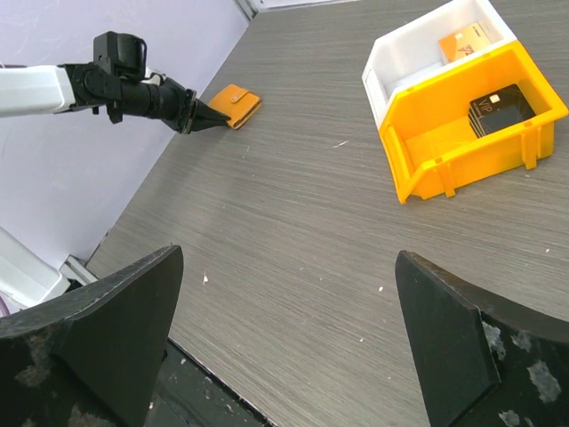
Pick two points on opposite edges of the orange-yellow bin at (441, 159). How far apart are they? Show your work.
Real span: about 13.0 cm
Opposite edges: (446, 72), (492, 174)
Span in pixels = sqrt((492 - 446)^2 + (174 - 72)^2) = 112 px
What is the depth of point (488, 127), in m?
0.440
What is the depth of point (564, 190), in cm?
39.8
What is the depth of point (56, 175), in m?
0.744
